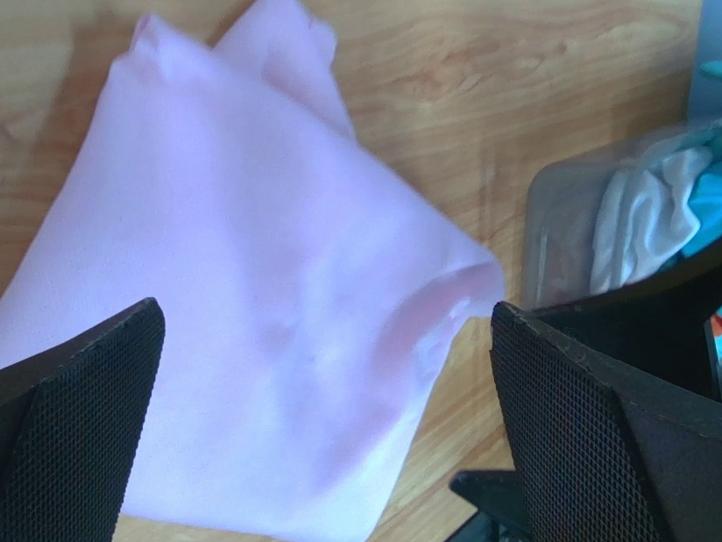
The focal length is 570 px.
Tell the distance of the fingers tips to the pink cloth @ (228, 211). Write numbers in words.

ten centimetres

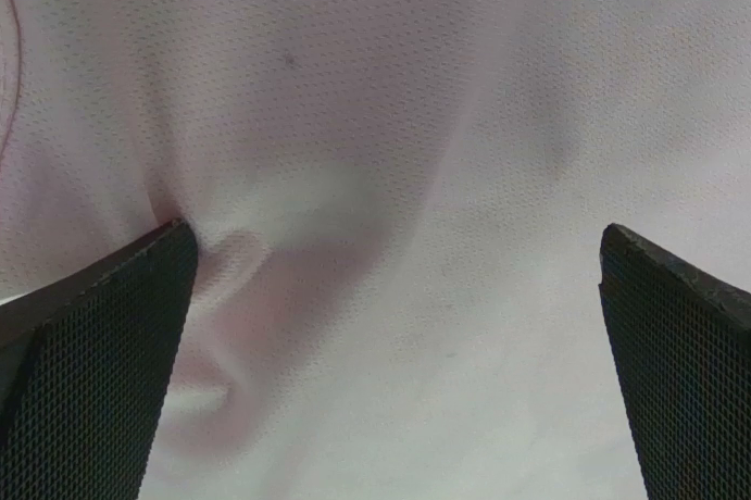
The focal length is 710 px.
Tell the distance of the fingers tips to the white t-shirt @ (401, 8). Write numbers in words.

five centimetres

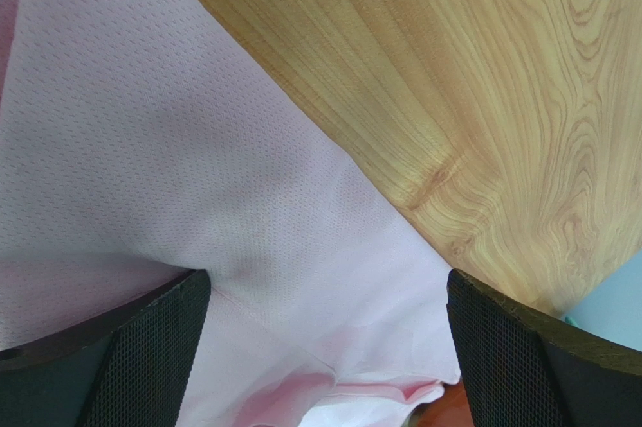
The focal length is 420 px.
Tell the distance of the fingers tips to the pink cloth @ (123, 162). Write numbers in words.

eight centimetres

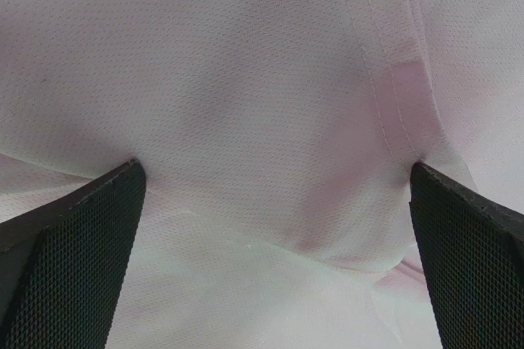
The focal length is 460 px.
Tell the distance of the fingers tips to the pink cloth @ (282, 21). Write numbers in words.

five centimetres

